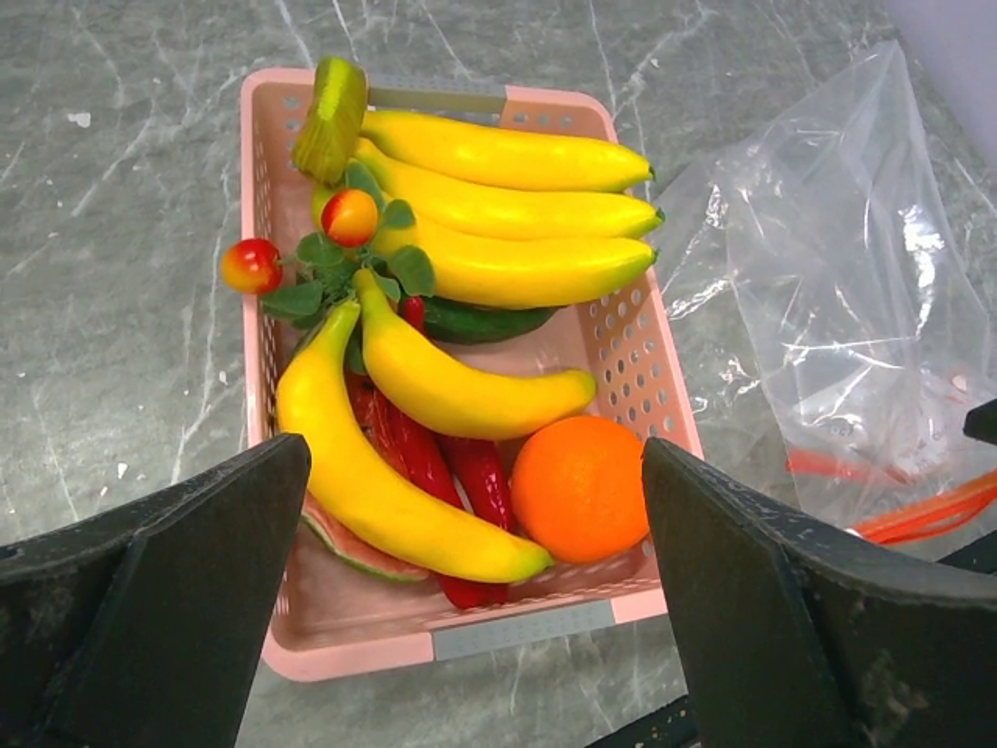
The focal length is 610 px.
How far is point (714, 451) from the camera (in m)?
0.40
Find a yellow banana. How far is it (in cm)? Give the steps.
Pixel: (479, 155)
Endpoints: (502, 185), (510, 130)
Span in the image = sqrt((510 - 502)^2 + (185 - 130)^2) = 56 px
Physical span: about 3.2 cm
Depth = focal length * physical span / span in the image = 610 * 3.2 / 56 = 34.9 cm
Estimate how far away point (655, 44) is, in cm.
53.6
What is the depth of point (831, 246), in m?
0.46
